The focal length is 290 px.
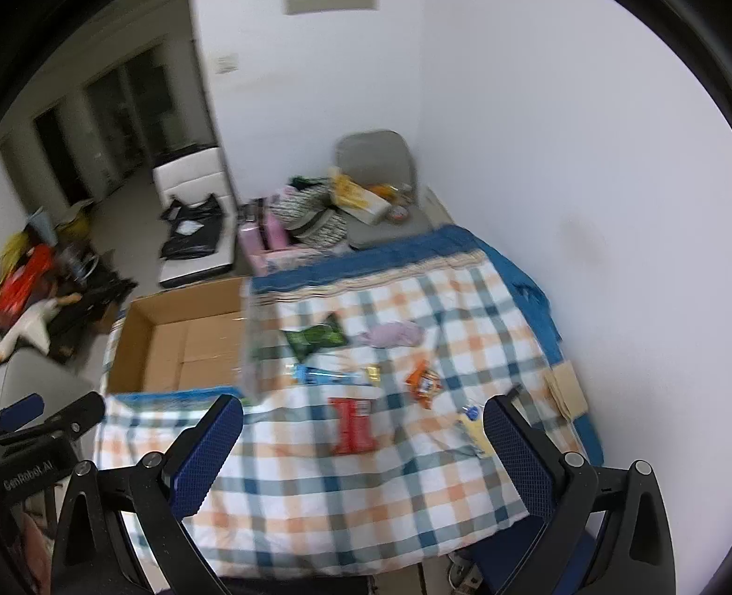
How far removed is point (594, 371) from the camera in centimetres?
47.5

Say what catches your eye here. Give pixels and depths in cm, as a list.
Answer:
- orange packet (424, 383): 54.0 cm
- red packet (354, 426): 48.3 cm
- blue tube (330, 374): 55.7 cm
- yellow packet (473, 429): 44.7 cm
- green packet (316, 338): 57.6 cm
- pale purple soft cloth (393, 334): 58.7 cm

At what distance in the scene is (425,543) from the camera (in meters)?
0.361

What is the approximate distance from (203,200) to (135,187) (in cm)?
312.0

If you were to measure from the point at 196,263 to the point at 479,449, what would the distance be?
137.4 centimetres

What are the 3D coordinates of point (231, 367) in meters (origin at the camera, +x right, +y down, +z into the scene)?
(-0.292, 0.148, 0.565)

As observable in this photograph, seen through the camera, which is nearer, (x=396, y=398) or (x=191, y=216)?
(x=396, y=398)

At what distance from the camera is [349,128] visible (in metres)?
1.275

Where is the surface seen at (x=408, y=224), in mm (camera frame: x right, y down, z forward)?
(208, -357, 1363)

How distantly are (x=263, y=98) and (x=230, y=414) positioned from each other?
1446 mm

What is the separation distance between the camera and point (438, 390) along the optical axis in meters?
0.546

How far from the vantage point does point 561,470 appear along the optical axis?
5.7 cm

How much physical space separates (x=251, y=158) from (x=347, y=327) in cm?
118.0

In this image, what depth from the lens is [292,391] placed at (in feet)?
1.756

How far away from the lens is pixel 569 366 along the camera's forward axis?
21.11 inches

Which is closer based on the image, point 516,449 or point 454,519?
point 516,449

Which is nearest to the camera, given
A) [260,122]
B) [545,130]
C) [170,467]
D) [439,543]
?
[170,467]

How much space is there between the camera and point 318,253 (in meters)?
1.372
